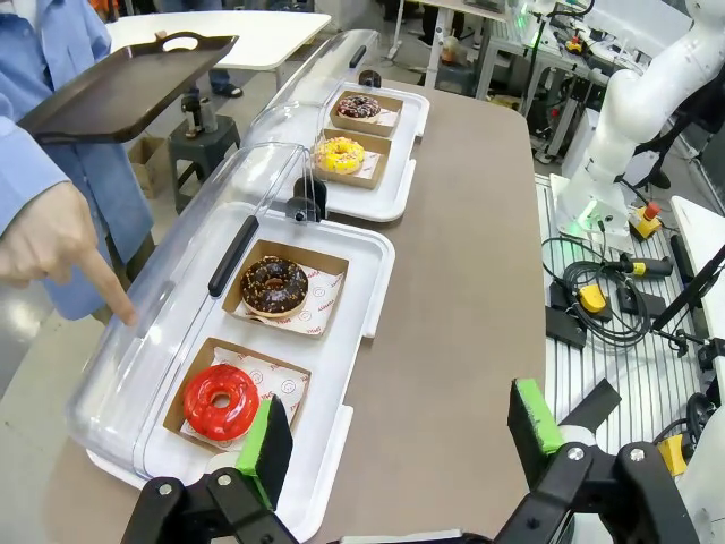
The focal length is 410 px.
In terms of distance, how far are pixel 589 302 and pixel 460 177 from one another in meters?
0.371

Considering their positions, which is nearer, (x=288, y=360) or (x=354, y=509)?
(x=354, y=509)

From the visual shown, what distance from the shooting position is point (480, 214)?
2.345ft

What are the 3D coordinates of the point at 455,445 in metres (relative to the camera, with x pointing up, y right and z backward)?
(-0.206, 0.115, -0.464)

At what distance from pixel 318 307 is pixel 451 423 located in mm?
234

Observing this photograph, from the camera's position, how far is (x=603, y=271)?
32.96 inches

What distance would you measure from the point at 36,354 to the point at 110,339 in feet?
5.038

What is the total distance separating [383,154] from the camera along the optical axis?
78.1 cm

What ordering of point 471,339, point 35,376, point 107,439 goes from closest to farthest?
point 107,439
point 471,339
point 35,376

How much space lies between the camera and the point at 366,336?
0.522 metres

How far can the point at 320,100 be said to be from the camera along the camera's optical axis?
1.869 ft

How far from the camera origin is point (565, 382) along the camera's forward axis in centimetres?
68.5

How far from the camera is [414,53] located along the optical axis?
351.0 cm

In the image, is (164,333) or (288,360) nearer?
(164,333)

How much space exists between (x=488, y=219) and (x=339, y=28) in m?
3.750

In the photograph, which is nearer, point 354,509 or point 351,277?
point 354,509

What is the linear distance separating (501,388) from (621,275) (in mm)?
540

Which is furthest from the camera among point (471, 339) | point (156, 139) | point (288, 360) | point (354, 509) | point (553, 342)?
point (156, 139)

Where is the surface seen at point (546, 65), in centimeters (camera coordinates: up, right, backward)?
(118.3, 103.4, -192.5)

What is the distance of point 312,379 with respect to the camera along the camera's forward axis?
50.0 cm

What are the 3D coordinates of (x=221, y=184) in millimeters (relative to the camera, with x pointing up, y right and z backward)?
(111, -168, -464)

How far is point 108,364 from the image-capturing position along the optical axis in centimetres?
31.6

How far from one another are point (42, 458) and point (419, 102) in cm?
171.1
